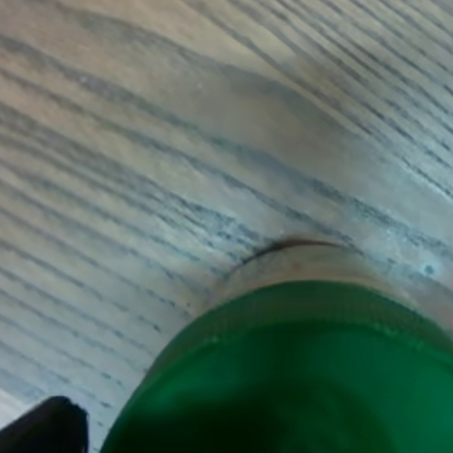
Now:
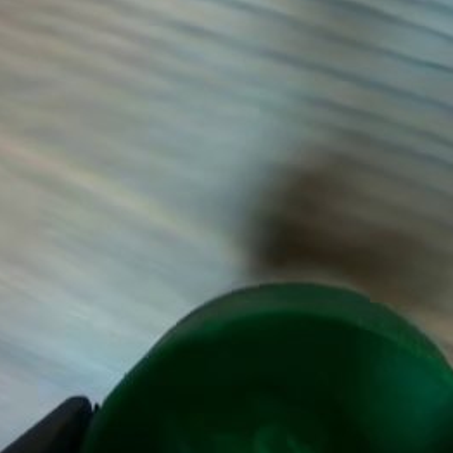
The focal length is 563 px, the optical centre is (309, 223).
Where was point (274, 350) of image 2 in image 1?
moved
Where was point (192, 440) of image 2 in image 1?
moved
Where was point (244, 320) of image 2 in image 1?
on the gripper
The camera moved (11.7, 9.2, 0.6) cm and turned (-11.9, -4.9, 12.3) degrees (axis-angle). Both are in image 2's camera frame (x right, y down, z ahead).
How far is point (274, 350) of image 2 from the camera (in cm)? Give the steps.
Same point in image 1: it moved, so can't triangulate
Estimated depth ≈ 8.2 cm
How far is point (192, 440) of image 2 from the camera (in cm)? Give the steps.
Same point in image 1: it moved, so can't triangulate
Estimated depth ≈ 8.4 cm
